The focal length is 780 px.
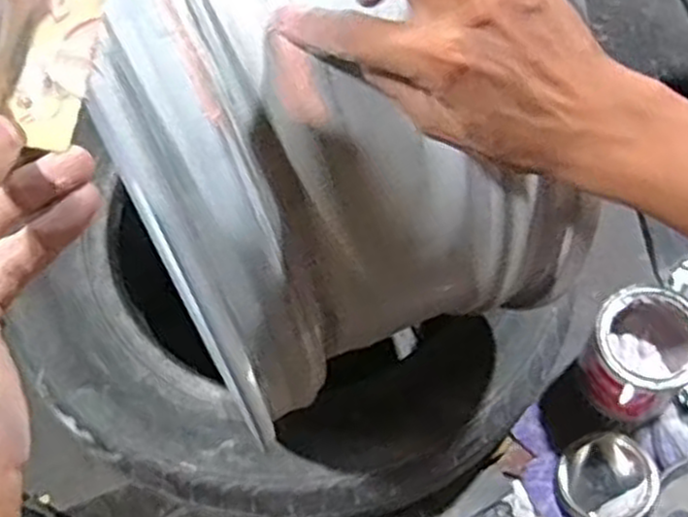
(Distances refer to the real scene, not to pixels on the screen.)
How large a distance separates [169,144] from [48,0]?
91mm

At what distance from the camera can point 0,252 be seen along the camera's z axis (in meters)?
0.287

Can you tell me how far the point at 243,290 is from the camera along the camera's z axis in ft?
1.311

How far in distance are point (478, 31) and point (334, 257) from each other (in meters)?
0.158

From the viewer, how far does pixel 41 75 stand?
28.3 cm

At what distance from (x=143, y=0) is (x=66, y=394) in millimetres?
403

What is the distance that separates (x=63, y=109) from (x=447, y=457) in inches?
18.48

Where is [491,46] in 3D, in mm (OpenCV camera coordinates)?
(63, -88, 333)

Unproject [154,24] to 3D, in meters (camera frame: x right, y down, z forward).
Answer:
(-0.083, -0.103, 0.363)

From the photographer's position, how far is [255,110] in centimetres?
39.8

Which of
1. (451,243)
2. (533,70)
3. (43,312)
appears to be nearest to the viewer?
(533,70)

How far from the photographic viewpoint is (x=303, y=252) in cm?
42.9

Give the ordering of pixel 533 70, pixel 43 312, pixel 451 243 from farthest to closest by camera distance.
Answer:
pixel 43 312 → pixel 451 243 → pixel 533 70

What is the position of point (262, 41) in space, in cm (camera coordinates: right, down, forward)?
(-3.9, -10.4, 39.4)

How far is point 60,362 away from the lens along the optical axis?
26.74 inches

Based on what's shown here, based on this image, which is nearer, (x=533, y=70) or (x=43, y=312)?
(x=533, y=70)

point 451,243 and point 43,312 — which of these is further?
point 43,312

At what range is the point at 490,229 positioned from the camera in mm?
473

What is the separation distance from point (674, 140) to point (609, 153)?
0.092 ft

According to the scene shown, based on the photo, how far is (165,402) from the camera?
26.00 inches

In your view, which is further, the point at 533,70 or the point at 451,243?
the point at 451,243

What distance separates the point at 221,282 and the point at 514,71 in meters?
0.171

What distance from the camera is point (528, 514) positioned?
0.753 m
